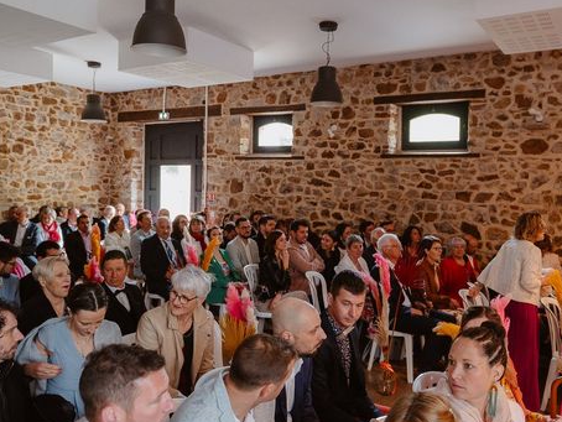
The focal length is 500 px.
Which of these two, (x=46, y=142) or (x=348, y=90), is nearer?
(x=348, y=90)

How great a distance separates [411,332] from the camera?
4378 millimetres

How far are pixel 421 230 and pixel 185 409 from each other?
17.4 ft

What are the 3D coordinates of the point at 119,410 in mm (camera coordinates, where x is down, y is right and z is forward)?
(552, -447, 1407)

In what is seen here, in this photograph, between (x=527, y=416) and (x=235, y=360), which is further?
(x=527, y=416)

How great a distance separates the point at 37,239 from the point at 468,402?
20.9 ft

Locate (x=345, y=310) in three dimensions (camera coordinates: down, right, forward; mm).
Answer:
(527, 347, 2672)

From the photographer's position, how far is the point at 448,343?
3703mm

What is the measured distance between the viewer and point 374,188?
7.02 metres

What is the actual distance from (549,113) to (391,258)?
2616 mm

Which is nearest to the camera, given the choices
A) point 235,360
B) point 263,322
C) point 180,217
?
point 235,360

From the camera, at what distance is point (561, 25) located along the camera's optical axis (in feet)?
12.3

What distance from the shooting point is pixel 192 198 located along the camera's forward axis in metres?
9.12

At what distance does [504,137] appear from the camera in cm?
600

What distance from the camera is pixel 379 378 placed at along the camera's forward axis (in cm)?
347

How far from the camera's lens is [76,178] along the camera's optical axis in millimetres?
9585

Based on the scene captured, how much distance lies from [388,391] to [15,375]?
7.77 ft

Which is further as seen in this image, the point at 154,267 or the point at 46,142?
the point at 46,142

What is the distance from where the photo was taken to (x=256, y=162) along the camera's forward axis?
26.8ft

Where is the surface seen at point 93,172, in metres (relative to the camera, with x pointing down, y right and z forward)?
(-0.75, -3.65, 9.91)

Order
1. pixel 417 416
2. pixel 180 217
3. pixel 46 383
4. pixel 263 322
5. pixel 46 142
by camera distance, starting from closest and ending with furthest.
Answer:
pixel 417 416 < pixel 46 383 < pixel 263 322 < pixel 180 217 < pixel 46 142

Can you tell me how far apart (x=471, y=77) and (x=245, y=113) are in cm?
353

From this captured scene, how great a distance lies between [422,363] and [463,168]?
3.29m
